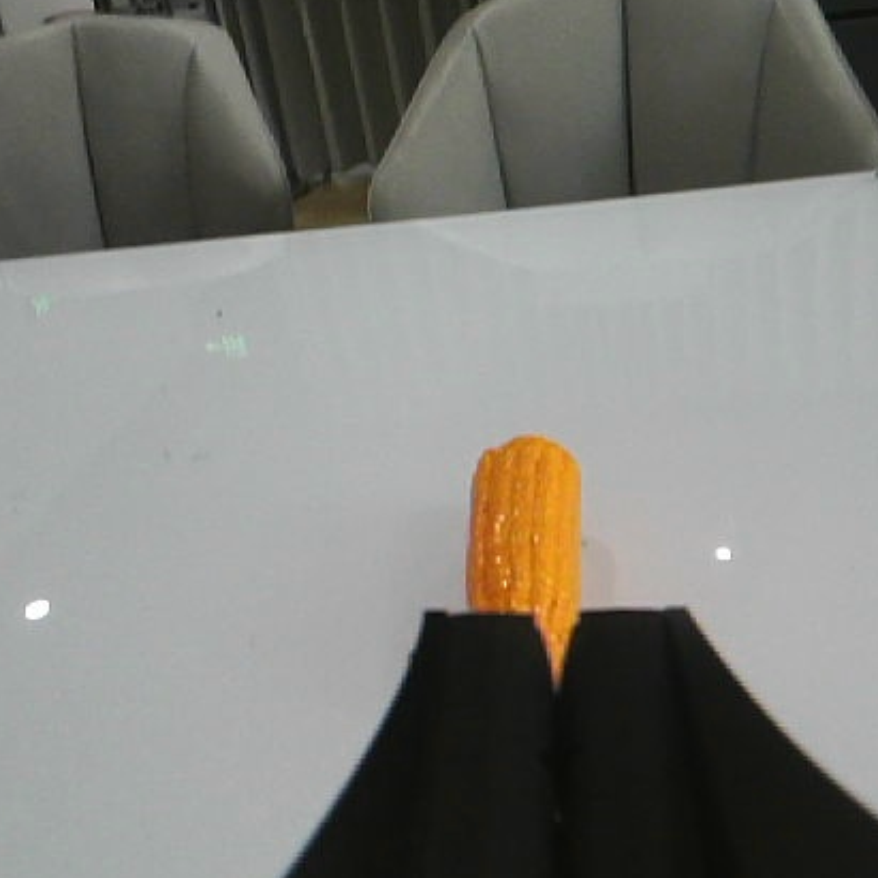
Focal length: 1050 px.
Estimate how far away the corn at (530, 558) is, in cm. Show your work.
Physical span ≈ 4.3 cm
Endpoints: (468, 558), (579, 558)
Span in the image = 579 - 468 = 111 px
Depth = focal length × physical span / span in the image = 1050 × 4.3 / 111 = 40.7 cm
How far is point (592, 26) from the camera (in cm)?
102.0
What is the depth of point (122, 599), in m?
0.45
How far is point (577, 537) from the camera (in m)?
0.42
